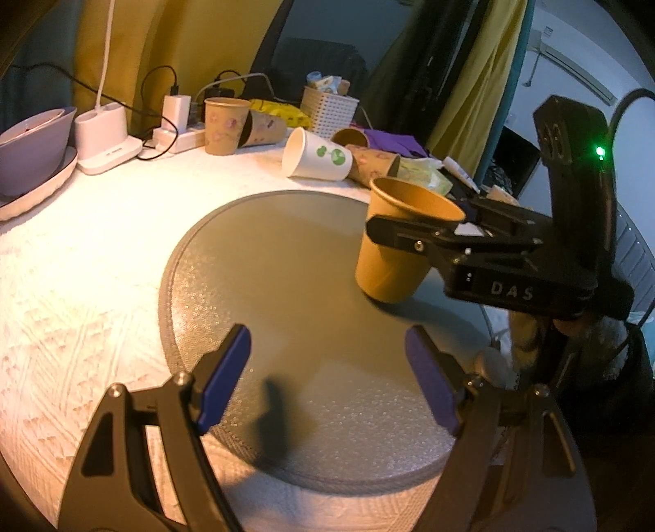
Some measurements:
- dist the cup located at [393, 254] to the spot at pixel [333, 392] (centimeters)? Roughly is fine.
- 10 cm
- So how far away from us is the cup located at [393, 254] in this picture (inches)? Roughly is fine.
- 6 in
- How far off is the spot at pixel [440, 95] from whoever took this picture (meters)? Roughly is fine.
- 0.86 m
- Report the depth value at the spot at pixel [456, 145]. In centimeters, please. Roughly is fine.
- 94 cm
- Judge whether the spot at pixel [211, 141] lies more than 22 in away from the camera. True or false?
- false
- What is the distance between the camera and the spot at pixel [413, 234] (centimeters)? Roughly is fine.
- 14 cm
